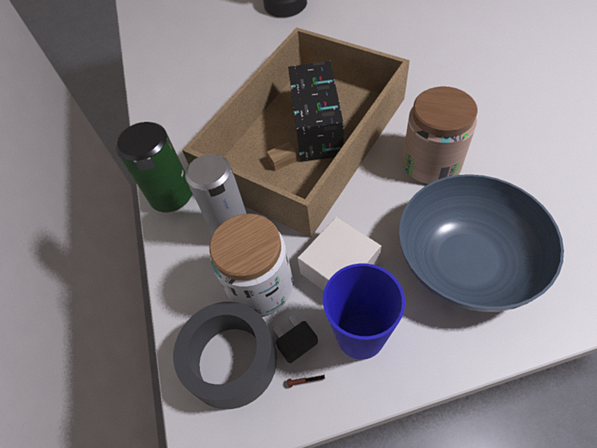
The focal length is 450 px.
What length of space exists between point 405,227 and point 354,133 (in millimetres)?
146

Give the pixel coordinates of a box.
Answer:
[316, 110]

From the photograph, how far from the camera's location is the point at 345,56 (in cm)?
72.4

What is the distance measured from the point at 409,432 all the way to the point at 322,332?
85.6cm

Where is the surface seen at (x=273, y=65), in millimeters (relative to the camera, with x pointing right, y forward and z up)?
(-40, 715, 252)

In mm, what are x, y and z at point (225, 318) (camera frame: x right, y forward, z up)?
(-84, 518, -109)

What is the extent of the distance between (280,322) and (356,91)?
41.3cm

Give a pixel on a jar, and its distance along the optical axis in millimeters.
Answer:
[439,134], 555 millimeters

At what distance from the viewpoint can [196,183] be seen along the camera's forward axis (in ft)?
1.66

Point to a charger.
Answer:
[295,340]

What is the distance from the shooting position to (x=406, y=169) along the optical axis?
64.5 cm

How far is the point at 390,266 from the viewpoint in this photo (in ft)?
1.89

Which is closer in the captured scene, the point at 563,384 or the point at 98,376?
the point at 98,376

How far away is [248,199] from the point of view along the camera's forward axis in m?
0.62

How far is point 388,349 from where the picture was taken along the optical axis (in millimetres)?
519

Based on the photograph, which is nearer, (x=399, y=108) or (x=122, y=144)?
(x=122, y=144)

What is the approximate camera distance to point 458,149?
576 mm

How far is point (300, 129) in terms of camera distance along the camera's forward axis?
622 millimetres

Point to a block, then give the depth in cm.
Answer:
[282,156], 66.1 cm

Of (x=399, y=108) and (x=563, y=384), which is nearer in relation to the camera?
(x=399, y=108)

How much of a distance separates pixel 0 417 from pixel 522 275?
0.75 metres
